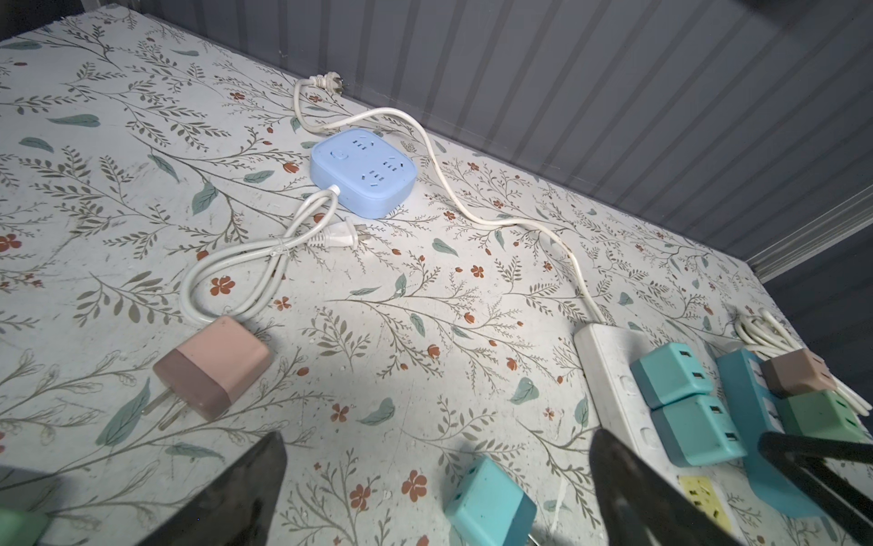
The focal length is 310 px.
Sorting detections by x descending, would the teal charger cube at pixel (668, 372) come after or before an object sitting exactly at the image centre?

Before.

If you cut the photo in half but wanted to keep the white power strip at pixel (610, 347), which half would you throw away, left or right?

Left.

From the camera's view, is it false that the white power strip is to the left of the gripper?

Yes.

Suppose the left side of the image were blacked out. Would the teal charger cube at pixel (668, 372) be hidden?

No.

